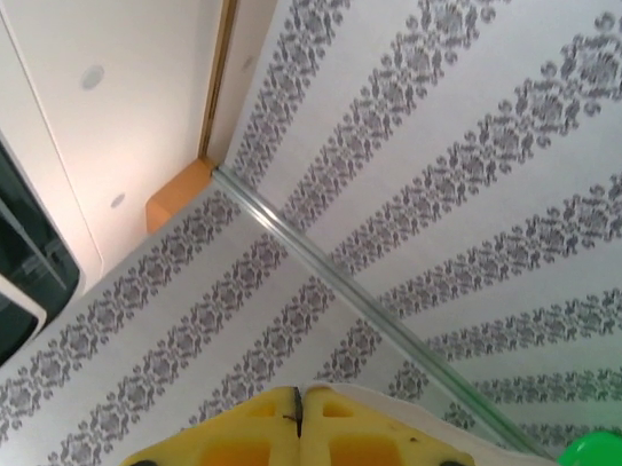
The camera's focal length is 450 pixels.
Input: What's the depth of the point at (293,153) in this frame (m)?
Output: About 0.781 m
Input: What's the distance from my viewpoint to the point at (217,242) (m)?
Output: About 0.909 m
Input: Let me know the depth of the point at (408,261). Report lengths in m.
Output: About 0.792 m
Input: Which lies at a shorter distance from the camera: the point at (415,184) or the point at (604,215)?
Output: The point at (604,215)
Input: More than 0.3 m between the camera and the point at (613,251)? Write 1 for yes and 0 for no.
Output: 1
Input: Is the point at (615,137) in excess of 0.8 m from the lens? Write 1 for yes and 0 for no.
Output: 0
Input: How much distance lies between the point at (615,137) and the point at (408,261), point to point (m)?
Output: About 0.397 m
